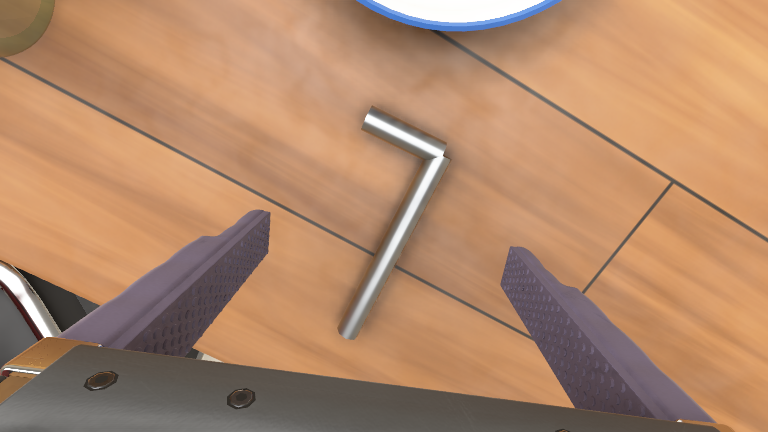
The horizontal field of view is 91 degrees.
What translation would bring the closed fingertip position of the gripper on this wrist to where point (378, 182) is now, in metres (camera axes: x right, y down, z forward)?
(-0.006, -0.040, 0.039)

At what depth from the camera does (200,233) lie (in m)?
0.259

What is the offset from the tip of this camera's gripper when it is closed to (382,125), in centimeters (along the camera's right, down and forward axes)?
(-0.3, -7.1, 1.3)

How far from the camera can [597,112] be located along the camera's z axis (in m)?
0.232

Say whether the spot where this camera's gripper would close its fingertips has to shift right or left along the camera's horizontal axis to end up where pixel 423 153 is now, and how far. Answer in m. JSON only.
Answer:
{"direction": "right", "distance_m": 0.021}

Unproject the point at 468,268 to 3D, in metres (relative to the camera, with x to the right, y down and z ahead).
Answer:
(0.058, 0.036, 0.263)

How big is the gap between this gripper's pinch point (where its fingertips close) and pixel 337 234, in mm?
61

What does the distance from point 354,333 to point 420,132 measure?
142 mm

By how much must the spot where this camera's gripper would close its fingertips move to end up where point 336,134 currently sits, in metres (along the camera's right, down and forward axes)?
(-0.032, -0.069, 0.031)

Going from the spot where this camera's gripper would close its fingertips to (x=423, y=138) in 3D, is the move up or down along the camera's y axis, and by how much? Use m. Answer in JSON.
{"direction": "up", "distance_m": 0.064}

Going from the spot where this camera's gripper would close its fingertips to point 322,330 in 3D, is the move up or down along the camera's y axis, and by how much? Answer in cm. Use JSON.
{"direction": "down", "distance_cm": 6.6}

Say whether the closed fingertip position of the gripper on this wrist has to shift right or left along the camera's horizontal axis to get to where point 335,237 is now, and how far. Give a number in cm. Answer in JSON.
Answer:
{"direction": "left", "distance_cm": 3.5}

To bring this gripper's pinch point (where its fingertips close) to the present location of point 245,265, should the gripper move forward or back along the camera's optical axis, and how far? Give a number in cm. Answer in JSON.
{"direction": "back", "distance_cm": 3.8}

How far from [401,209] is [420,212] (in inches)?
0.48

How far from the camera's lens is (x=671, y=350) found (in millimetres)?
280

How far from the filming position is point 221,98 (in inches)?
9.18

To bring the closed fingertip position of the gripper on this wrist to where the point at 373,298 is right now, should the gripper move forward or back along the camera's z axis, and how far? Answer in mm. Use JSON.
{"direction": "forward", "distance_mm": 48}

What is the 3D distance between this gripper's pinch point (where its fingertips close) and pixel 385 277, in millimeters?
49

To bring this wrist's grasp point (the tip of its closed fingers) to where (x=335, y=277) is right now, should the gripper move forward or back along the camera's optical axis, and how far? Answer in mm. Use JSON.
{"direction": "forward", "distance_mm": 60}

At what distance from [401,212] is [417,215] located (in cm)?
1.0
